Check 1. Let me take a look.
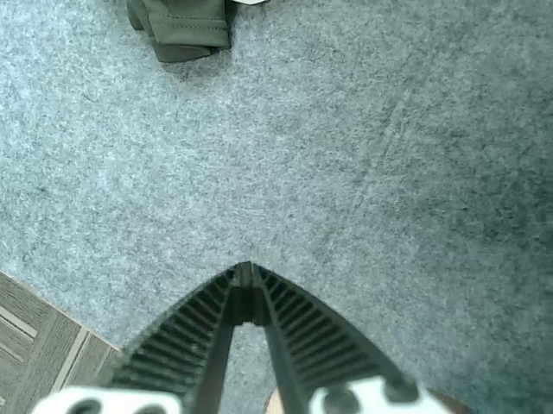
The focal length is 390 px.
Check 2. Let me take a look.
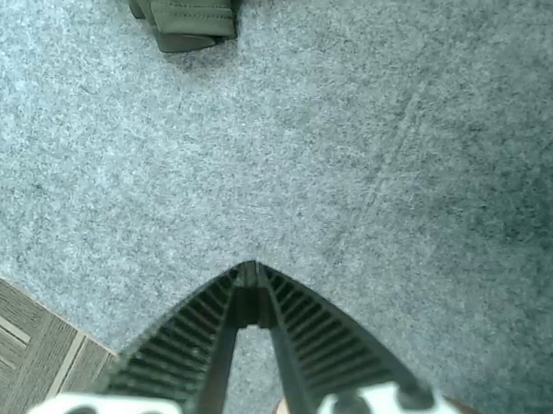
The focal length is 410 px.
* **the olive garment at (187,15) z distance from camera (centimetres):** 26.4
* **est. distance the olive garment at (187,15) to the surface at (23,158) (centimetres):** 17.0
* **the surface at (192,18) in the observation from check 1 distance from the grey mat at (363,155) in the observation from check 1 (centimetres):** 14.7
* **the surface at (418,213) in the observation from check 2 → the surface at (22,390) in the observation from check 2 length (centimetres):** 125.2
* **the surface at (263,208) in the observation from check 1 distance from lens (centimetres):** 27.3
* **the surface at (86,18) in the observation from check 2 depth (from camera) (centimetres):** 30.8
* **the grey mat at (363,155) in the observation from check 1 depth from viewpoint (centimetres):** 25.9
